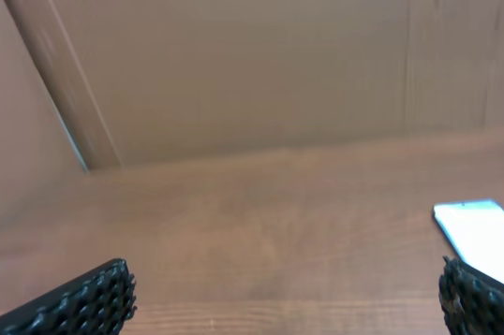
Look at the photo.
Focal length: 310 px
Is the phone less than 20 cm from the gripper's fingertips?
no
